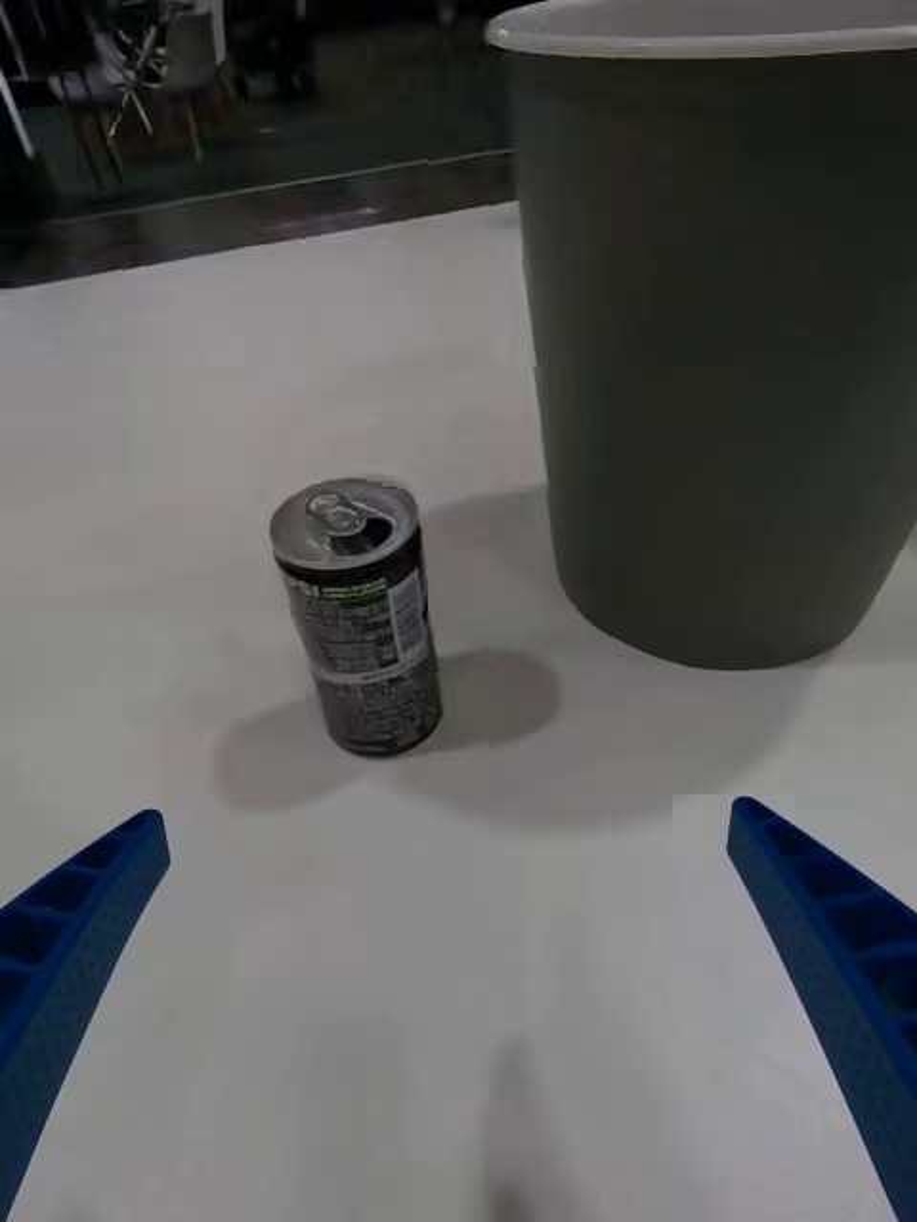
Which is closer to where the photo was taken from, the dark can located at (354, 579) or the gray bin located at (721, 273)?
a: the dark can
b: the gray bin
b
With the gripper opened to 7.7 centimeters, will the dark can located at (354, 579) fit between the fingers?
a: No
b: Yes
b
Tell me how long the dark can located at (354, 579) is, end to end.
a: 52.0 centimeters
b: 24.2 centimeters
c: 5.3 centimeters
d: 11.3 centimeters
d
